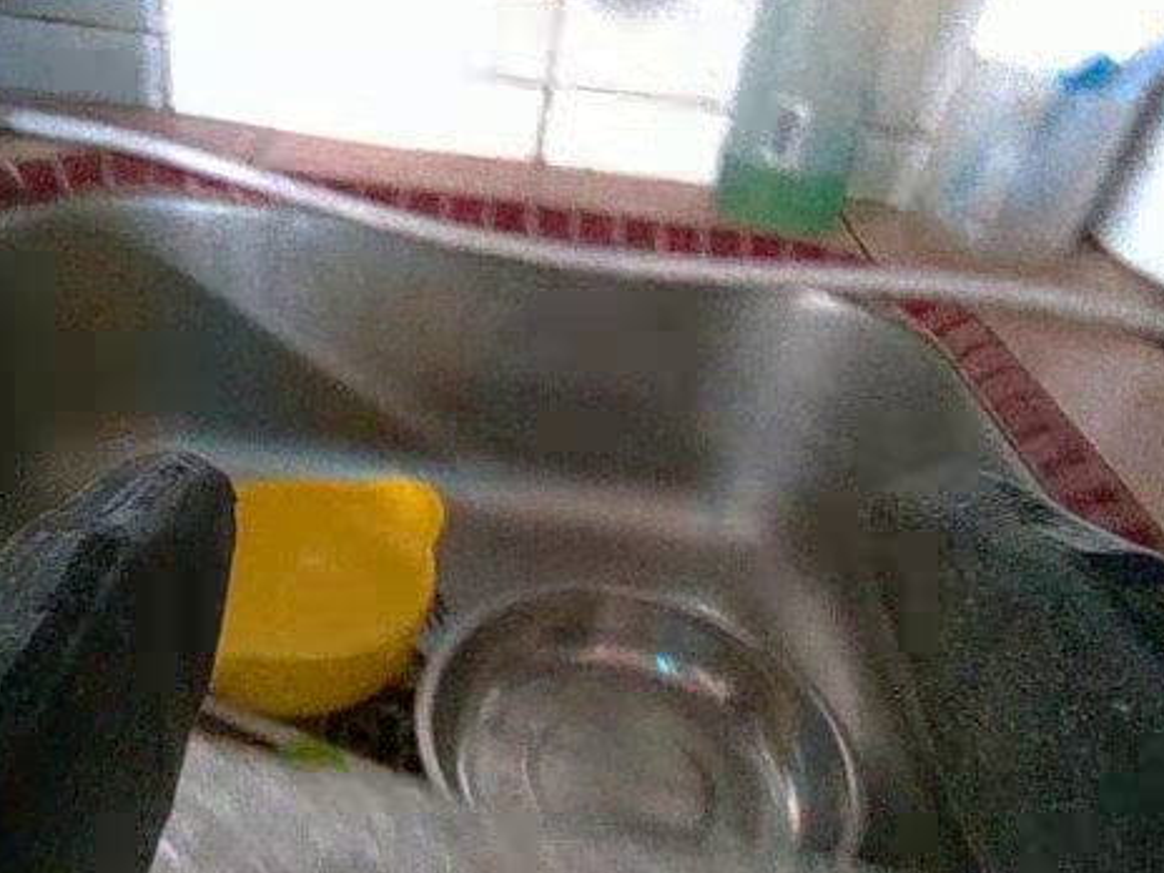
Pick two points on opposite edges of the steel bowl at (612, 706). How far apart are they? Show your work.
Actual span ≈ 15.7 cm
Endpoints: (433, 667), (849, 759)
Apparent span = √((849 - 433)² + (759 - 667)²) = 426 px
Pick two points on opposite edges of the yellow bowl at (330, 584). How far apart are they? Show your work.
Actual span ≈ 9.5 cm
Endpoints: (314, 719), (343, 480)
Apparent span = √((343 - 314)² + (719 - 480)²) = 241 px
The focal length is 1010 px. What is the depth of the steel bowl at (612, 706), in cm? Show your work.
Distance from the camera = focal length × actual span / apparent span = 1010 × 15.7 / 426 = 37.2 cm
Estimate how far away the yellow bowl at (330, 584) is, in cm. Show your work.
Distance from the camera = focal length × actual span / apparent span = 1010 × 9.5 / 241 = 39.8 cm
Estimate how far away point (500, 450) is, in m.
0.47
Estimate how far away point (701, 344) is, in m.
0.43
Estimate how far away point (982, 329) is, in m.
0.39
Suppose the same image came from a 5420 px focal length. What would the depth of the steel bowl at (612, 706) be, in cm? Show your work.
Distance from the camera = focal length × actual span / apparent span = 5420 × 15.7 / 426 = 199.8 cm
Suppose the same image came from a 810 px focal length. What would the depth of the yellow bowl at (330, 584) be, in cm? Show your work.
Distance from the camera = focal length × actual span / apparent span = 810 × 9.5 / 241 = 31.9 cm
